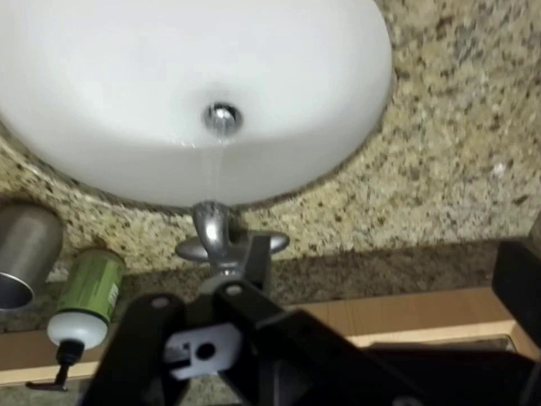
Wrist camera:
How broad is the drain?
Around 3.8 cm across.
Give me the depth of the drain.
The camera is 44.1 cm from the drain.
